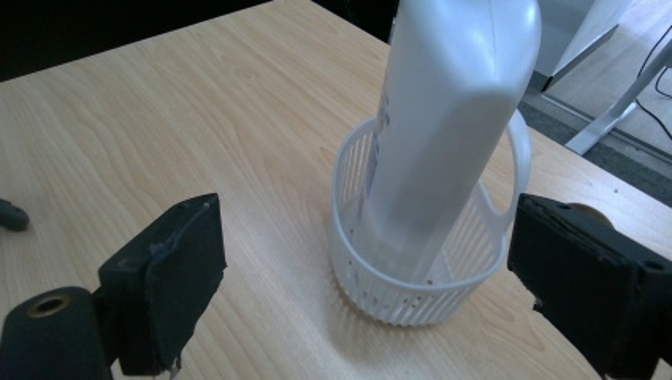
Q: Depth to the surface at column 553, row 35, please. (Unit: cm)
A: 132.1 cm
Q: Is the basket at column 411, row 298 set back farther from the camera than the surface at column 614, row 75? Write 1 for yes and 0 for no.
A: 0
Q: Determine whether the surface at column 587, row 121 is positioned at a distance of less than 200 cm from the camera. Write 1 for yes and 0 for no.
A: 1
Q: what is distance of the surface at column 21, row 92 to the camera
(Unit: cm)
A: 40.0 cm
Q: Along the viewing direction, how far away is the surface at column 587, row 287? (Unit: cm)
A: 6.9 cm
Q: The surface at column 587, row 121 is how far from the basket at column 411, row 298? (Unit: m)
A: 1.519 m
